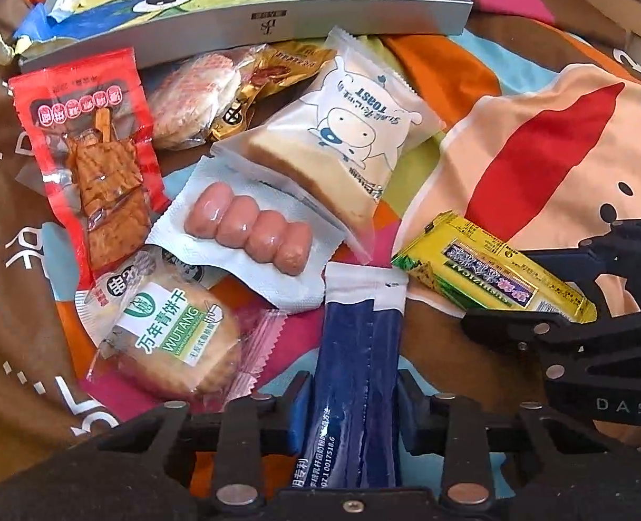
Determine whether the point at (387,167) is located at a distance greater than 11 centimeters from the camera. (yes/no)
yes

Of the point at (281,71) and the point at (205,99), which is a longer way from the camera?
The point at (281,71) is further away.

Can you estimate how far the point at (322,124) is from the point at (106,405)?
About 17.5 centimeters, straight-line.

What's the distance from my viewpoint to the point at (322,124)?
It's 21.0 centimeters away.

